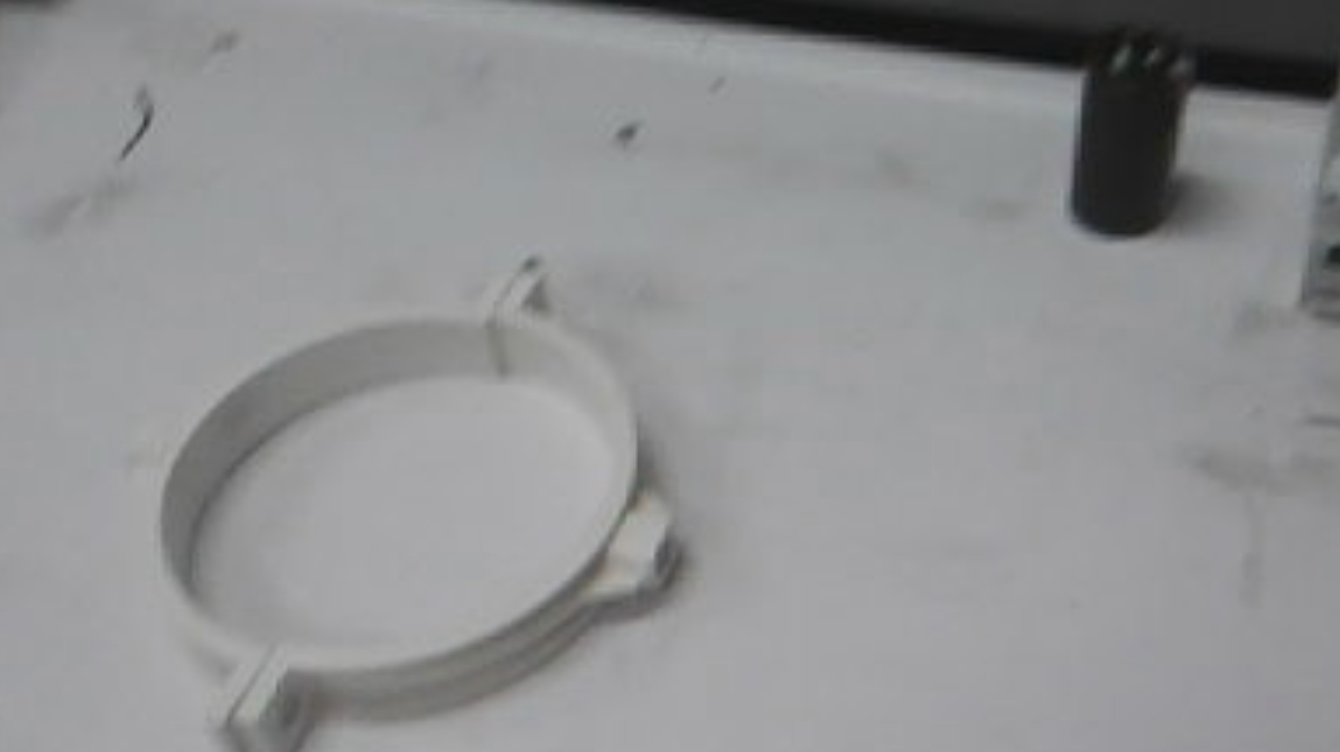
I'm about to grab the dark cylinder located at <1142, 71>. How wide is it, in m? 0.027m.
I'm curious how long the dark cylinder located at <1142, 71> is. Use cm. 5.6cm.
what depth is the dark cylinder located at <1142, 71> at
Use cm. 46.9cm.
